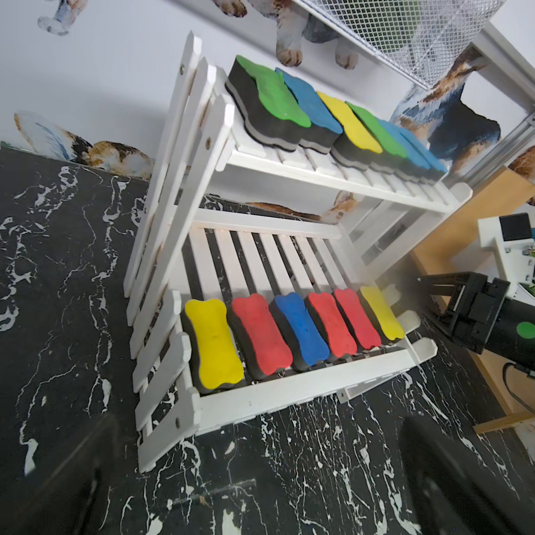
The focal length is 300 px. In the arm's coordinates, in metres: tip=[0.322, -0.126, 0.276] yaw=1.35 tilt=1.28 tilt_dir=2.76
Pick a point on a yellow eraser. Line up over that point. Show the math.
Yellow eraser: pixel (218, 368)
Where the gripper would land: (121, 519)
Offset right in the picture ≈ 0.025 m
Offset up in the picture ≈ 0.074 m
Picture right, in the arm's axes = (cos(yaw), sin(yaw)) = (cos(1.35), sin(1.35)) = (0.219, 0.976)
Picture up, in the arm's axes = (-sin(yaw), cos(yaw)) = (-0.976, 0.219)
Move = offset right × picture right + offset up × picture up = 0.025 × (0.219, 0.976) + 0.074 × (-0.976, 0.219) = (-0.067, 0.041) m
New position = tip + move = (0.322, -0.126) + (-0.067, 0.041) = (0.255, -0.085) m
Length of the move = √((-0.067)² + 0.041²) = 0.079 m
Already lined up (within 0.02 m)? 0.079 ≥ 0.02, so no
